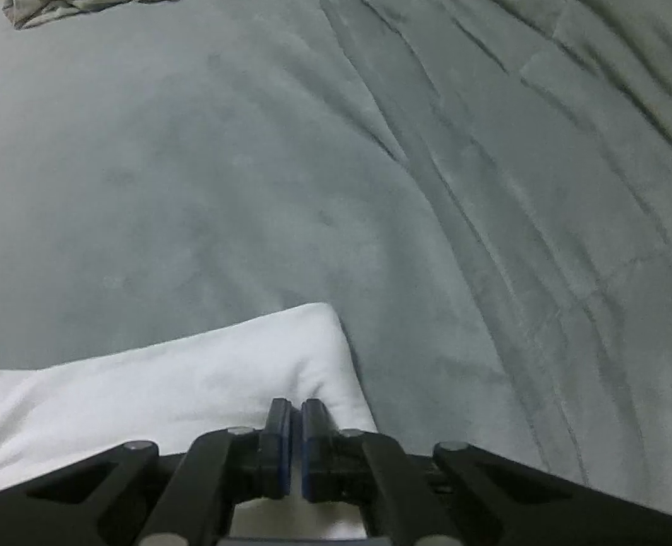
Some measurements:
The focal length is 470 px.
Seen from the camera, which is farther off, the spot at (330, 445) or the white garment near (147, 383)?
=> the white garment near (147, 383)
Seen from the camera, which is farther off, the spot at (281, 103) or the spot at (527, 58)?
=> the spot at (281, 103)
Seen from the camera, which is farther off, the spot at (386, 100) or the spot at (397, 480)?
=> the spot at (386, 100)
